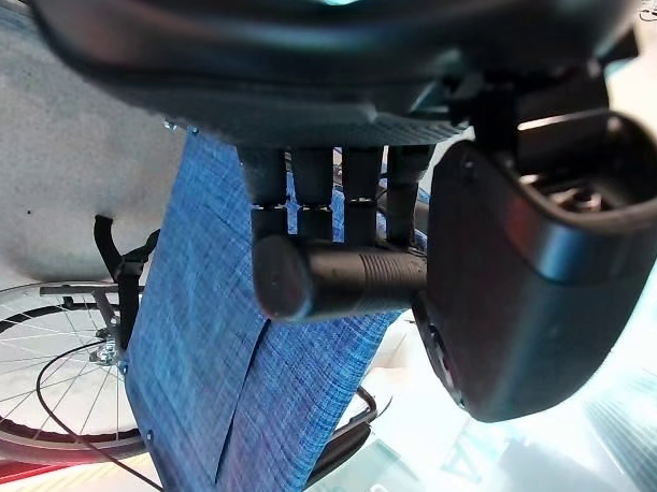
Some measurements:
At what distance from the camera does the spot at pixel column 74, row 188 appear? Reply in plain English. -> Depth: 676 millimeters.
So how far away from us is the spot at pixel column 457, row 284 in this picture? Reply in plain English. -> It's about 67 millimeters away.
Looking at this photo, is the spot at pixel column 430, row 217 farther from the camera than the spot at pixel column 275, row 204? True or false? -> false
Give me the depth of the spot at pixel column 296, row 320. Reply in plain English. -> I'd estimate 103 millimeters.
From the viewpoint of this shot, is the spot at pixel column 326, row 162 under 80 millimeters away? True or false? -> false
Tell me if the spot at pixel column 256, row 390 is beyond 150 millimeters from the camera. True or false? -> true
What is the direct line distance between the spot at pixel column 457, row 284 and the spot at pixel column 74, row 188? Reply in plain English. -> 812 millimeters or so.
